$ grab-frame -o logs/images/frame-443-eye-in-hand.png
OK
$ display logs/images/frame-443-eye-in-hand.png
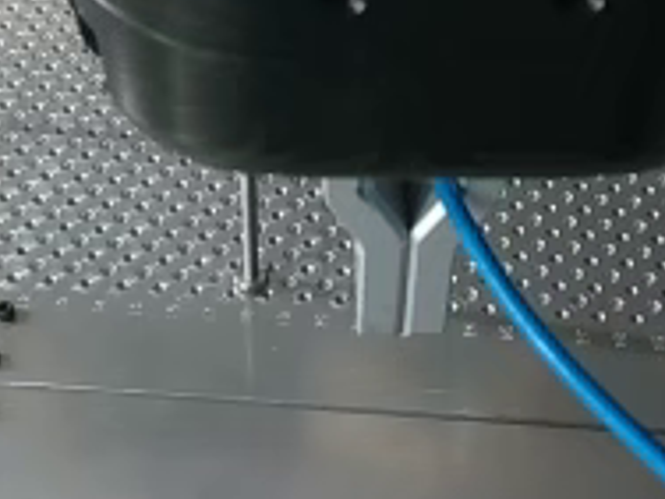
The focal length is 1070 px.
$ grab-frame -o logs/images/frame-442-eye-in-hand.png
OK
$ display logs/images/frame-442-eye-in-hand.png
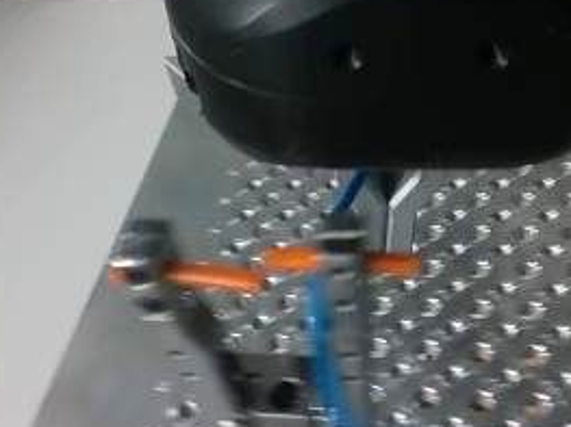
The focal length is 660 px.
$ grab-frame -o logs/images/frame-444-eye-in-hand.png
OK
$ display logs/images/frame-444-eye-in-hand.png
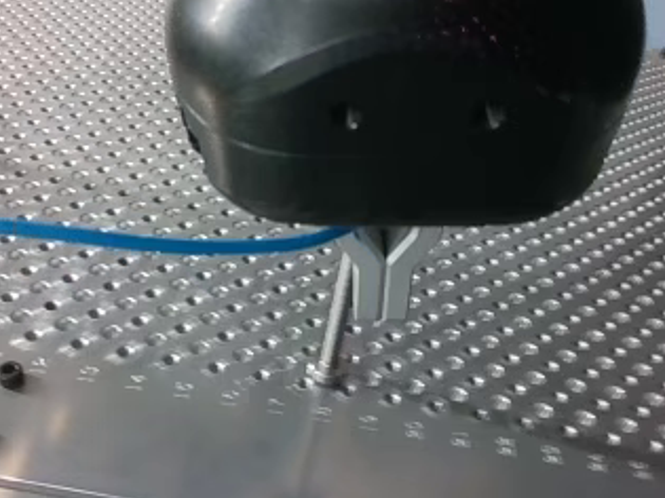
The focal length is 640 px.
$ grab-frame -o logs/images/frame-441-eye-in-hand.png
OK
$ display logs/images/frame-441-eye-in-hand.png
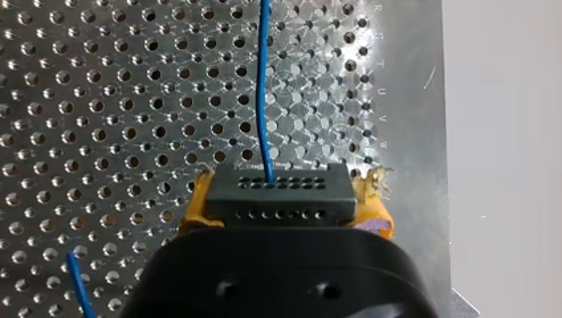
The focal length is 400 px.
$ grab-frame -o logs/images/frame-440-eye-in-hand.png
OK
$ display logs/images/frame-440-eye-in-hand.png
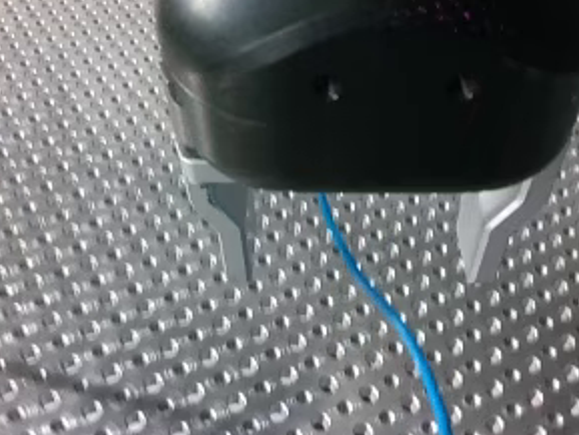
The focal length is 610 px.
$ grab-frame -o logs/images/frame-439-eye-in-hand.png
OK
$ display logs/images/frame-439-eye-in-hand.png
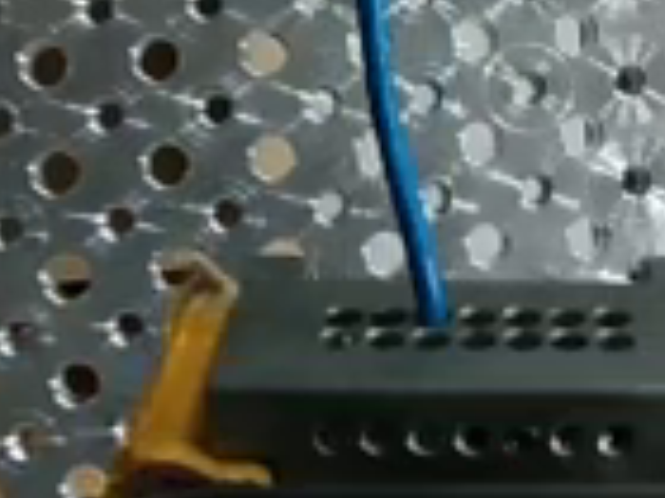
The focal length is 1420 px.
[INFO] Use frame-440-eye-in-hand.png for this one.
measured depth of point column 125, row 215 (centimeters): 36.7
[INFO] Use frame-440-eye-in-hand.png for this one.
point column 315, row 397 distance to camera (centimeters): 28.7
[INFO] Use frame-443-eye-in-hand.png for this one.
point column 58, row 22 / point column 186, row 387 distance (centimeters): 32.0
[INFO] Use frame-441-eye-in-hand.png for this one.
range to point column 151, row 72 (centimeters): 28.0
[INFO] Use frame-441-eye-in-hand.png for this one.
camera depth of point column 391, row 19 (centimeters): 29.7
